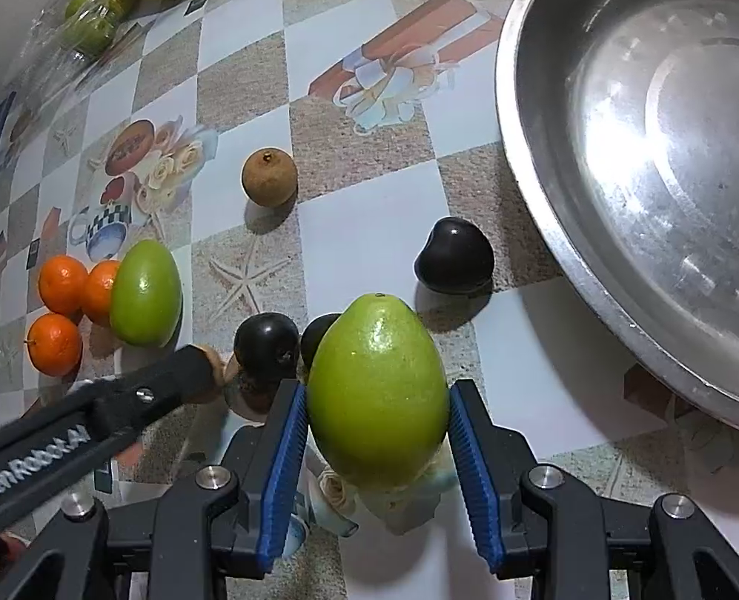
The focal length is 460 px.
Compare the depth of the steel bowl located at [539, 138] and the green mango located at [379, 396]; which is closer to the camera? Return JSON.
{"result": "green mango"}

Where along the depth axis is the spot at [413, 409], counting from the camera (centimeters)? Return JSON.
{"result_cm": 10}

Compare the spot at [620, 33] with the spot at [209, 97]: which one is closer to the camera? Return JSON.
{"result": "spot at [620, 33]"}

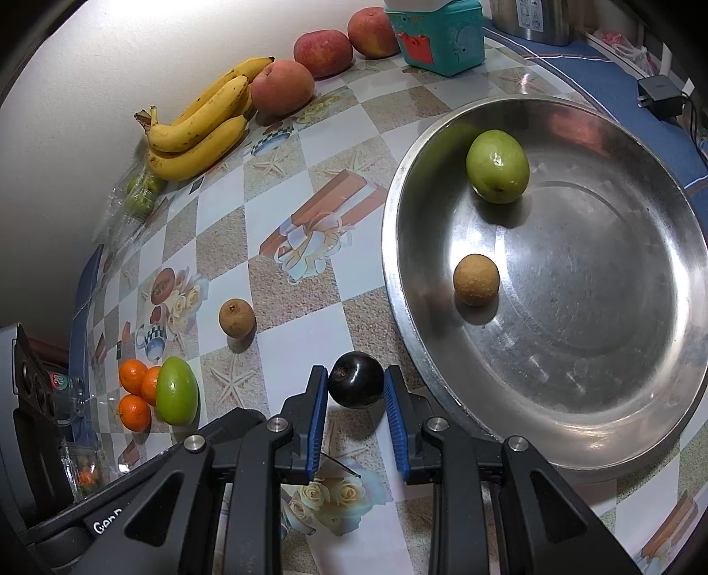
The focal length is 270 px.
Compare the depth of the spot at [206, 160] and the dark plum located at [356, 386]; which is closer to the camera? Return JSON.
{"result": "dark plum located at [356, 386]"}

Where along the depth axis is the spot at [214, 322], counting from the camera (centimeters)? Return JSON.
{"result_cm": 20}

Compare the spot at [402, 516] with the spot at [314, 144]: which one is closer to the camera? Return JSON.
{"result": "spot at [402, 516]"}

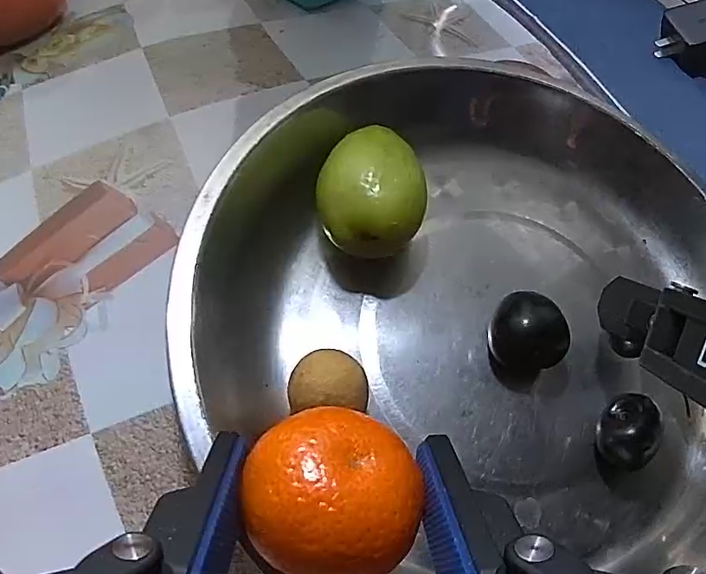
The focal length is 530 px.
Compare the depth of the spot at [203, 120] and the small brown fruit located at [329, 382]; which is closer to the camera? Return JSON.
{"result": "small brown fruit located at [329, 382]"}

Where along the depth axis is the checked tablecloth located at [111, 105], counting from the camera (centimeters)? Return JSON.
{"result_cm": 22}

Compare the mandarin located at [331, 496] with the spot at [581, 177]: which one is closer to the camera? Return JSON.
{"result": "mandarin located at [331, 496]"}

